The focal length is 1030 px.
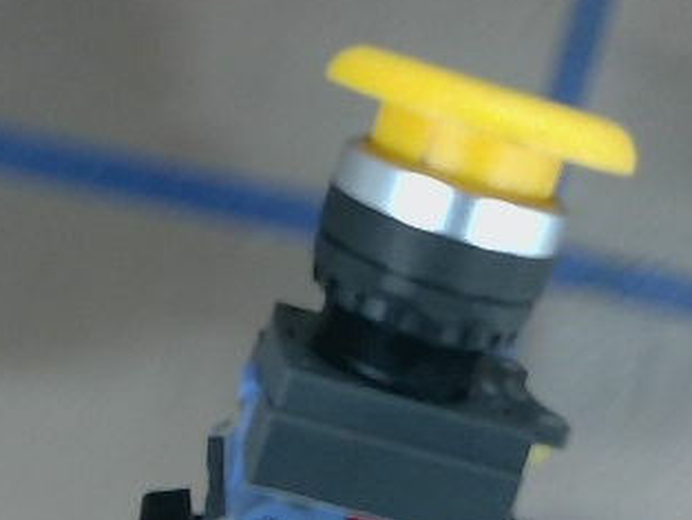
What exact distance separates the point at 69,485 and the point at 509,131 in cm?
16.7

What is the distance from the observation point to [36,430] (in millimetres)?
244

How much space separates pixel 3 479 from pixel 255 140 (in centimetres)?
10.1

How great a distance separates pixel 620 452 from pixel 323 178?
10.7 centimetres

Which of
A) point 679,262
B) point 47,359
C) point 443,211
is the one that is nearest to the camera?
point 443,211

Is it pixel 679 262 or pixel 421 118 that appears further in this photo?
pixel 679 262

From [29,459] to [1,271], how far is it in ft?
0.151

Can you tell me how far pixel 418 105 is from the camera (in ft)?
0.406

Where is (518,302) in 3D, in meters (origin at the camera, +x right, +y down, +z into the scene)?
(0.021, 0.005, 0.128)

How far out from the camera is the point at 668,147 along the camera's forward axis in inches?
10.50

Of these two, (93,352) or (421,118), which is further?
(93,352)

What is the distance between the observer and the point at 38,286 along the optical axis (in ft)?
0.782

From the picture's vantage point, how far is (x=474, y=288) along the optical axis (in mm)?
125

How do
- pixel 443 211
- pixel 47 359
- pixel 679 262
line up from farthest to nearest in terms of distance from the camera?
pixel 679 262, pixel 47 359, pixel 443 211

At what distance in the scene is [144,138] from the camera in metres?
0.238

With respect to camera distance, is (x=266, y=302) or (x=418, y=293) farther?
(x=266, y=302)

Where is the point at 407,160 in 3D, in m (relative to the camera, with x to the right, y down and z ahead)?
(0.008, -0.012, 0.126)

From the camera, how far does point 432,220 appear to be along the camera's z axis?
0.123 metres

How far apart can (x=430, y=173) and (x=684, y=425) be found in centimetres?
18.5

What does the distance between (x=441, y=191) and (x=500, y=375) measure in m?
0.030

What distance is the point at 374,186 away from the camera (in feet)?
0.412

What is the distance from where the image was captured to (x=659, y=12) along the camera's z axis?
25.9 centimetres

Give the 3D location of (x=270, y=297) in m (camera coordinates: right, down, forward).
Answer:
(-0.018, 0.009, 0.252)
